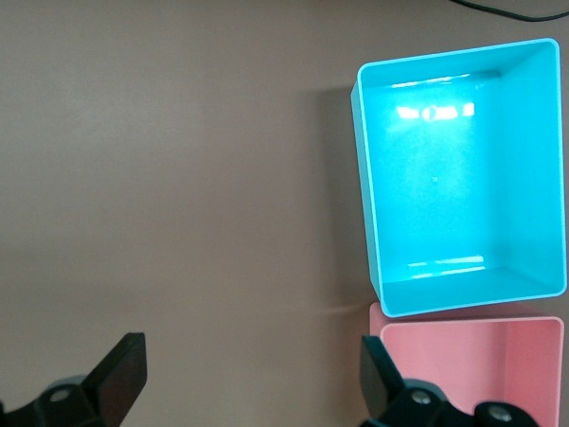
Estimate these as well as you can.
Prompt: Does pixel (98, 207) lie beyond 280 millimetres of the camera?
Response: yep

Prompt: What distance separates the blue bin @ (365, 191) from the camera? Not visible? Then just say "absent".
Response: 492 millimetres

